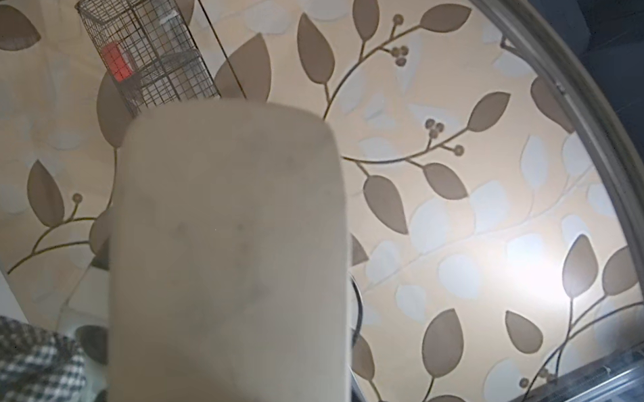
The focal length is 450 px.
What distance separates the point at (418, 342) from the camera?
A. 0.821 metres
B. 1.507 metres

A.

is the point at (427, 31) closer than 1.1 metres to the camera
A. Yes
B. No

A.

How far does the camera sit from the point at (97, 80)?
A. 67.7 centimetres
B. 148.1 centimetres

A.

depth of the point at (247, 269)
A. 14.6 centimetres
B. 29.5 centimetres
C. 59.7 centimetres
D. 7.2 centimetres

D.

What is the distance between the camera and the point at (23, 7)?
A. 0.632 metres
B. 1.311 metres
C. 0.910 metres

A.

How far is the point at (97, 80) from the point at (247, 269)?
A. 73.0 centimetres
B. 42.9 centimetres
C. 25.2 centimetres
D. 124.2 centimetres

A.

